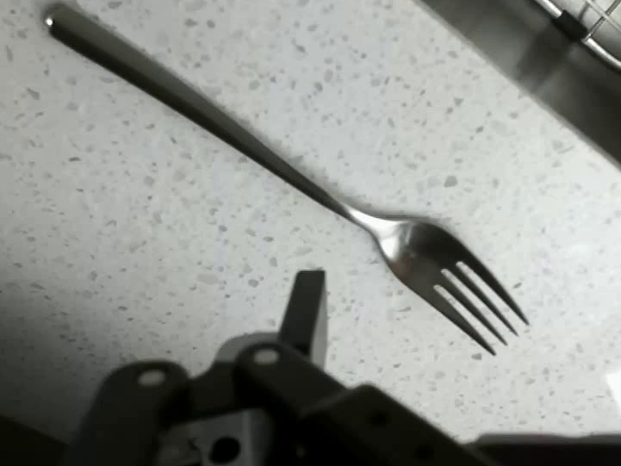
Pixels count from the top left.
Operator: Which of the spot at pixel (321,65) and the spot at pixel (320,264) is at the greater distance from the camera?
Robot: The spot at pixel (320,264)
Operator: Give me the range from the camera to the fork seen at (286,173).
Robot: 8.0 inches
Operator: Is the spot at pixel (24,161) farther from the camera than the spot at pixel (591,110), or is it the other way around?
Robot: The spot at pixel (591,110)
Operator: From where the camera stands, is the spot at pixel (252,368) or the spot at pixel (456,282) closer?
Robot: The spot at pixel (252,368)
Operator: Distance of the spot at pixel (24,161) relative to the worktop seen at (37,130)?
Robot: 0.5 inches
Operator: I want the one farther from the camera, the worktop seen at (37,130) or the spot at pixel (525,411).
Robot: The spot at pixel (525,411)
